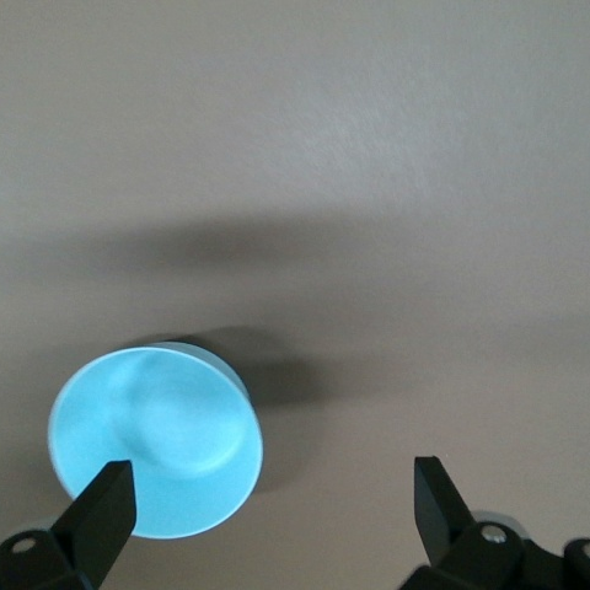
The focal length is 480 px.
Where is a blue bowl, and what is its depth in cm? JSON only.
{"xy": [162, 406], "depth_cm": 31.1}
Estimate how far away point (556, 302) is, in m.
0.295
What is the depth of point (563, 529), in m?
0.330
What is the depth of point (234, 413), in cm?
31.1
